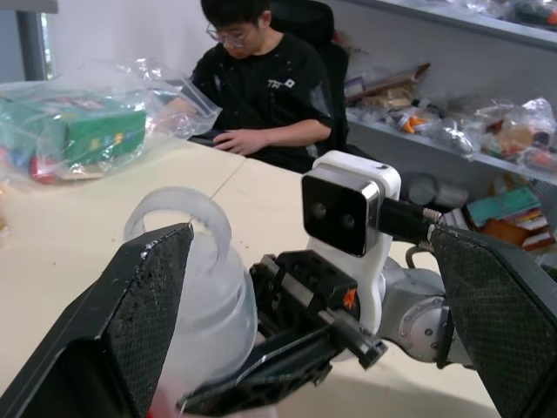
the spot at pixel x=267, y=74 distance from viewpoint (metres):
1.081
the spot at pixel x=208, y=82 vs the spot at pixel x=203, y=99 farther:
spot at pixel x=208, y=82
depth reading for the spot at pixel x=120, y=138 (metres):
0.502
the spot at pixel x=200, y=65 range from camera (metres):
1.122
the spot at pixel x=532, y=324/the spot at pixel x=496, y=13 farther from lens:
spot at pixel x=496, y=13
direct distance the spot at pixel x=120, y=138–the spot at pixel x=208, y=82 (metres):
0.692
